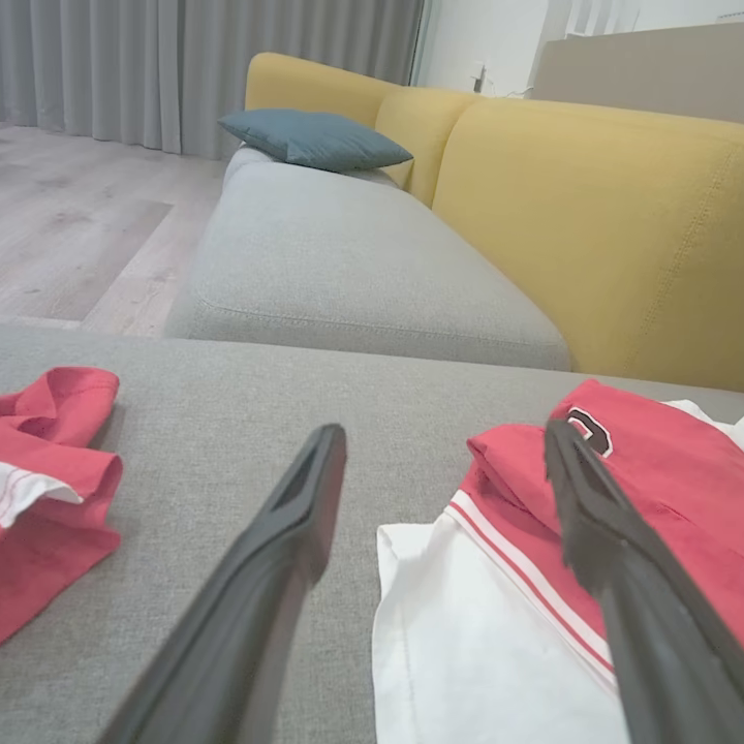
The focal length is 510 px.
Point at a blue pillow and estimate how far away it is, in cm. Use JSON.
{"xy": [319, 141], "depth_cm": 155.1}
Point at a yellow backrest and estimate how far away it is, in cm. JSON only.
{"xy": [654, 218], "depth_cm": 68.1}
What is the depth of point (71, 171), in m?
2.25
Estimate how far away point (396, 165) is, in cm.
187.0
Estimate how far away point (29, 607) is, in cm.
19.1
